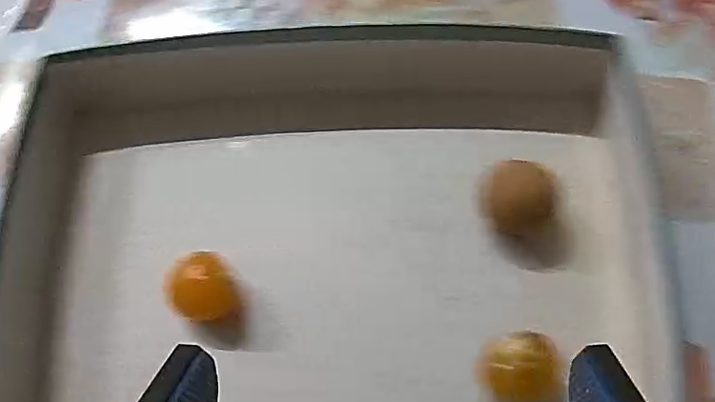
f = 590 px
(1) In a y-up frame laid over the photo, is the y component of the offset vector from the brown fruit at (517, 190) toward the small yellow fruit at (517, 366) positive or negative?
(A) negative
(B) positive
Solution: A
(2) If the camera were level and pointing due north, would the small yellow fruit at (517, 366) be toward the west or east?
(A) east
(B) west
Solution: A
